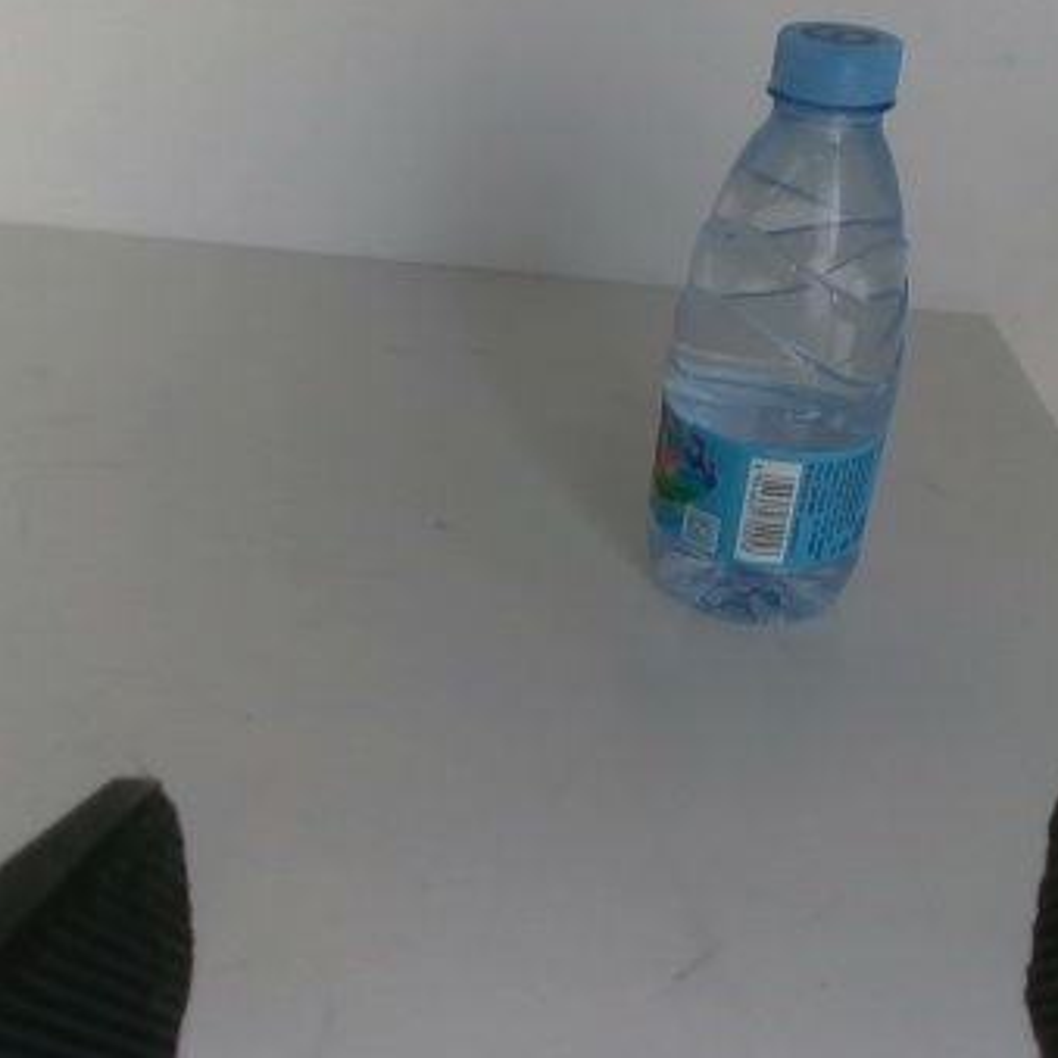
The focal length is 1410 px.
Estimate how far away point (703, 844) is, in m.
0.344
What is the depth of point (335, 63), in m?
0.594
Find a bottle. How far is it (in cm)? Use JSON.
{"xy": [791, 304], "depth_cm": 37.4}
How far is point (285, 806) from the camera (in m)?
0.342
